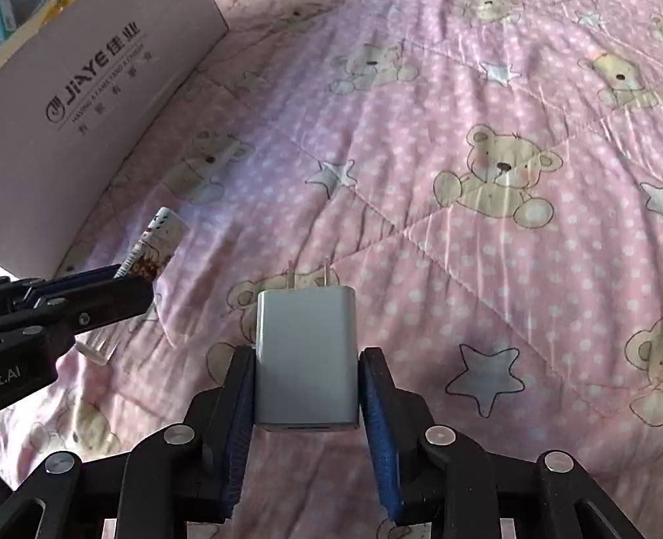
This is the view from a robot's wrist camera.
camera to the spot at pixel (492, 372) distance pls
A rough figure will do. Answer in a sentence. The spot at pixel (492, 372) sits 14 centimetres from the camera.
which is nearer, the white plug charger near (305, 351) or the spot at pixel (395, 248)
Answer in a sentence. Weighing the white plug charger near (305, 351) against the spot at pixel (395, 248) for camera distance, the nearer is the white plug charger near (305, 351).
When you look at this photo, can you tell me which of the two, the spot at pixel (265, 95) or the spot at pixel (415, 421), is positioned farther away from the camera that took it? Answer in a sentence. Of the spot at pixel (265, 95) and the spot at pixel (415, 421), the one sitting further away is the spot at pixel (265, 95).
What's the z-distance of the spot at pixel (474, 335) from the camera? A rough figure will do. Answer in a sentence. Looking through the camera, the spot at pixel (474, 335) is about 15 centimetres away.
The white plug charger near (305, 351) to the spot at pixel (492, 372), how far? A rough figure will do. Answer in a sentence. The straight-line distance between the white plug charger near (305, 351) and the spot at pixel (492, 372) is 8 centimetres.
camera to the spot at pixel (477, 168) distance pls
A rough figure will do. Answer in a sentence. Along the camera's viewing axis, the spot at pixel (477, 168) is 19 centimetres out.
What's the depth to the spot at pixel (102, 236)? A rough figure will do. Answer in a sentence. The spot at pixel (102, 236) is at a depth of 24 centimetres.
